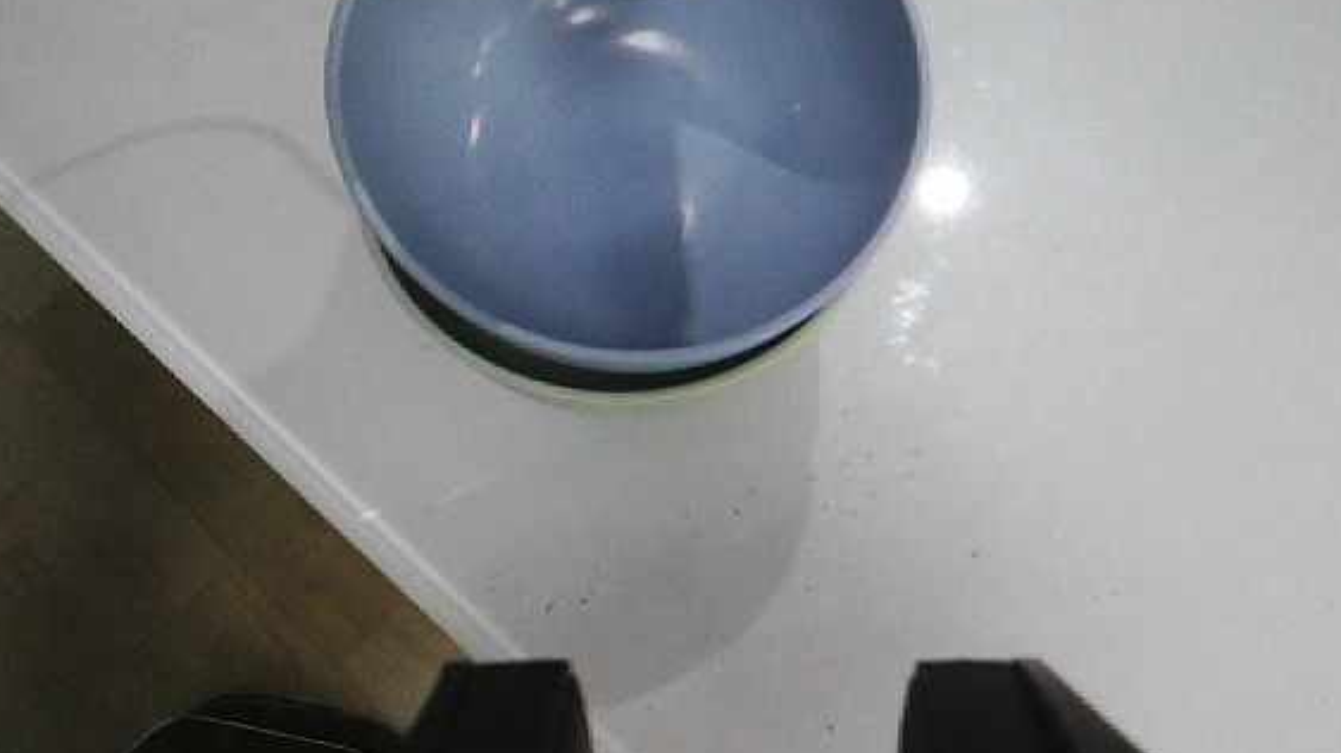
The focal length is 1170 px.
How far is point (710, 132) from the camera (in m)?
0.338
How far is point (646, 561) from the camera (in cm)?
32.2
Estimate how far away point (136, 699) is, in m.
0.990
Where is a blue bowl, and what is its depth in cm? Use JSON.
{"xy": [632, 177], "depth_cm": 33.7}
